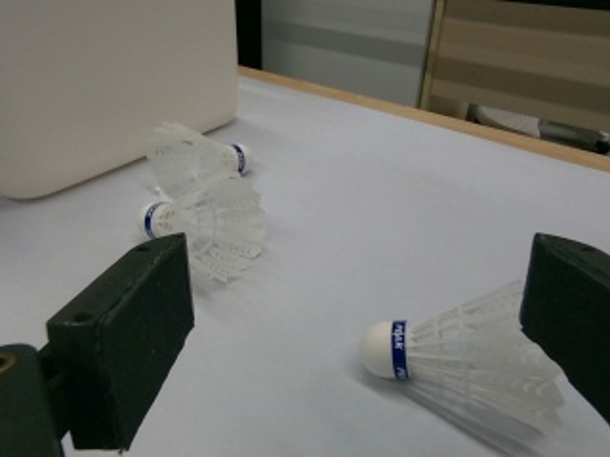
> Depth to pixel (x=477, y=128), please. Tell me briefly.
Approximately 49.9 cm.
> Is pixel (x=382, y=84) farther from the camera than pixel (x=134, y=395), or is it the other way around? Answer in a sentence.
Pixel (x=382, y=84) is the farther one.
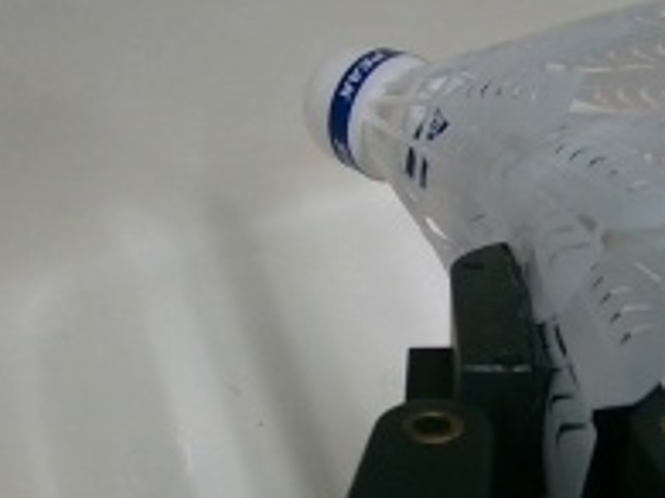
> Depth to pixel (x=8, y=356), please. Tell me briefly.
Approximately 23.4 cm.
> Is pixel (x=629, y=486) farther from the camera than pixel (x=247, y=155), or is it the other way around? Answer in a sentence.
Pixel (x=247, y=155) is the farther one.
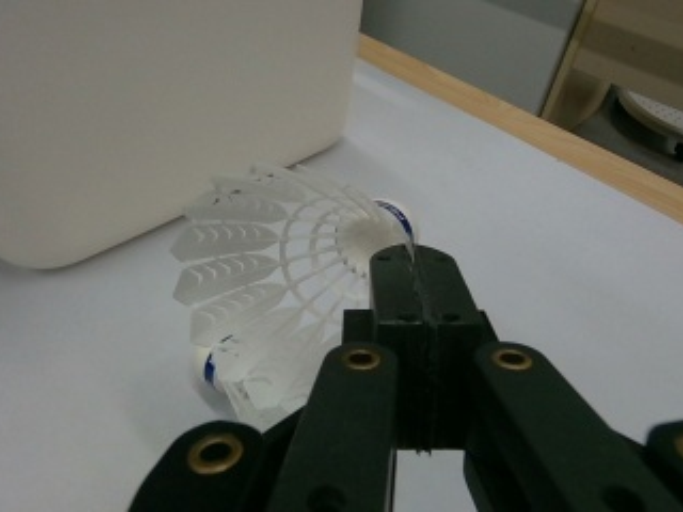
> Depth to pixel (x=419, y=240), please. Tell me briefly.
Approximately 29.3 cm.
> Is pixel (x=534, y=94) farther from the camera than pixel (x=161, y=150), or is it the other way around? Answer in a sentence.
Pixel (x=534, y=94) is the farther one.
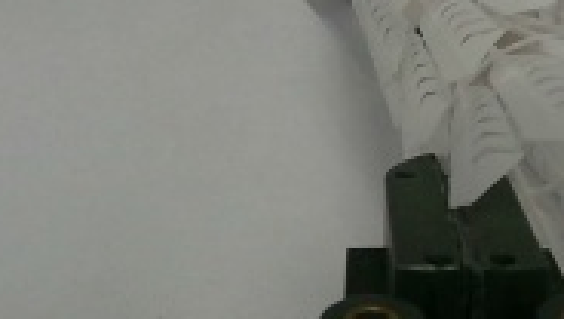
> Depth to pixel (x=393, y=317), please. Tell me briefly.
Approximately 6.8 cm.
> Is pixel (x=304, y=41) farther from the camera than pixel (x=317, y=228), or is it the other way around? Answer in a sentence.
Pixel (x=304, y=41) is the farther one.
